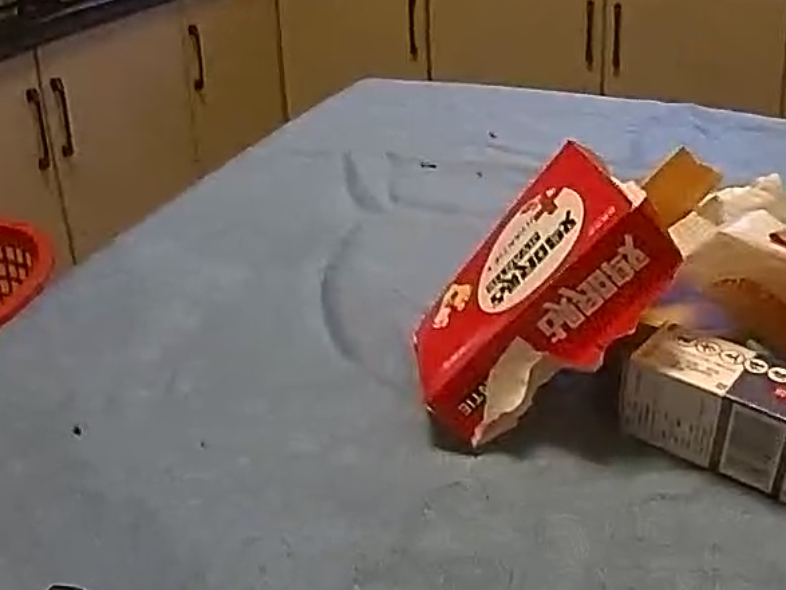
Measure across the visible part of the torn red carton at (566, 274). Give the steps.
True size ≈ 10.8 cm
Edges: (446, 426), (636, 186)
Apparent size = sqrt((636 - 446)^2 + (426 - 186)^2) = 306 px
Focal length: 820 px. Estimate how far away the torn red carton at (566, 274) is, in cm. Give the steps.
Depth = focal length * true size / apparent size = 820 * 10.8 / 306 = 28.9 cm
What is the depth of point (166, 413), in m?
0.314
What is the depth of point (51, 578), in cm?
23.6
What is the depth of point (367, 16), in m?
1.631
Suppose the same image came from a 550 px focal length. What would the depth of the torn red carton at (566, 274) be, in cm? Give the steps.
Depth = focal length * true size / apparent size = 550 * 10.8 / 306 = 19.4 cm
